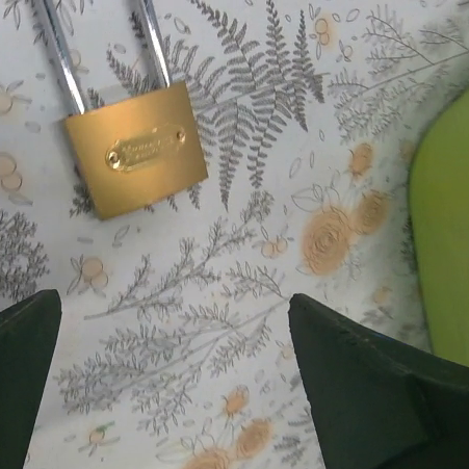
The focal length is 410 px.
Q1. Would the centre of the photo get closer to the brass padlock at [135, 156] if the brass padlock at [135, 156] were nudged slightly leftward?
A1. no

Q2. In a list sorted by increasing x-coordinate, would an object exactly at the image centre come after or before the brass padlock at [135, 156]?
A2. after

